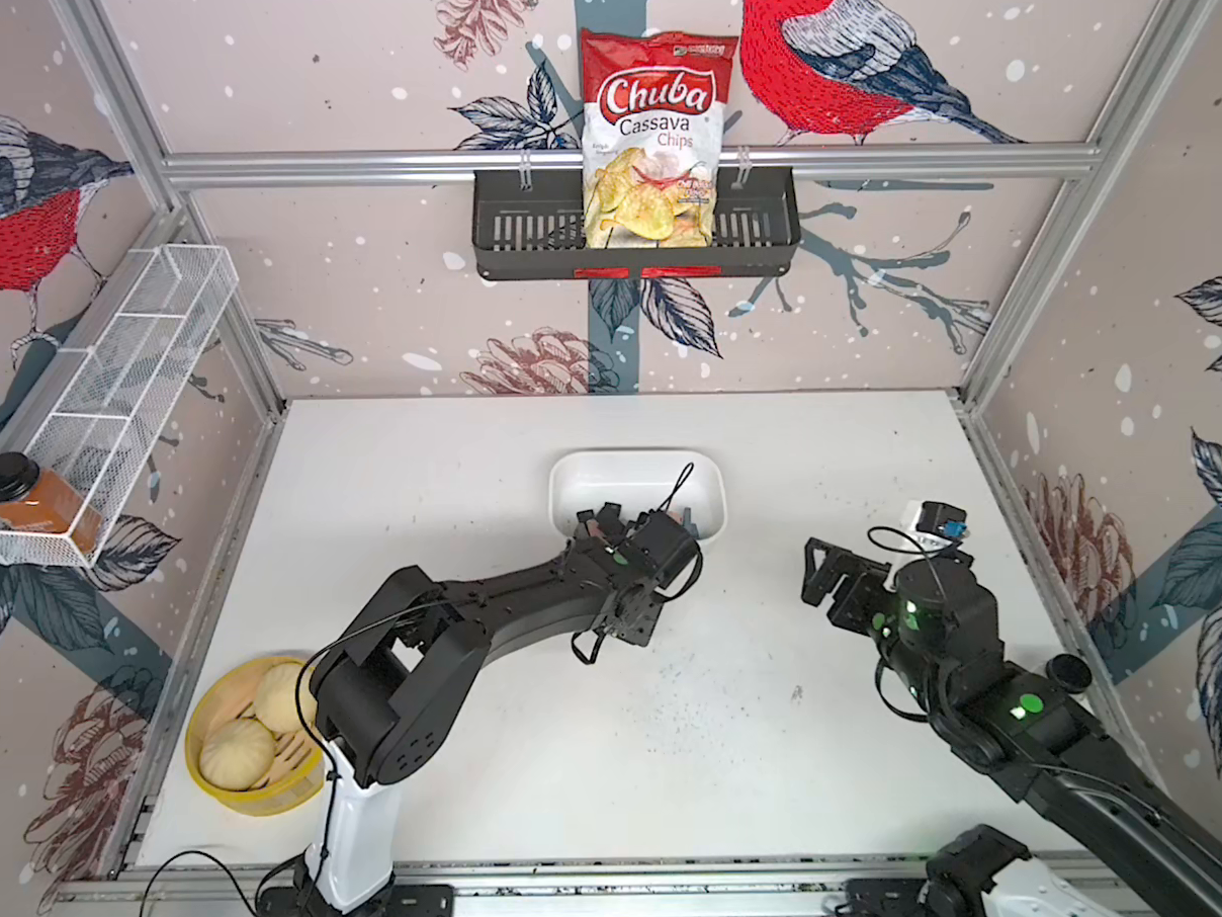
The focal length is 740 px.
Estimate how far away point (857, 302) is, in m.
1.176
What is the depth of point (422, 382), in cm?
125.7
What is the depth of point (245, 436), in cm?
122.7
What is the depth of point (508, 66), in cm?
89.4
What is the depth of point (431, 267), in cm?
109.4
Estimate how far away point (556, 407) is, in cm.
127.1
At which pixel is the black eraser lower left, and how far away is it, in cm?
(611, 518), 103.5 cm
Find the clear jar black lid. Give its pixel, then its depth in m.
(1069, 671), 0.812 m
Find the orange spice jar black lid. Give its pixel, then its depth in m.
(21, 494), 0.604 m
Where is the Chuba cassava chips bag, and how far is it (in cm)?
(651, 103), 86.5 cm
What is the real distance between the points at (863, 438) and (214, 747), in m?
0.998
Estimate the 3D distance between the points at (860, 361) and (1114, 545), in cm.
45.4
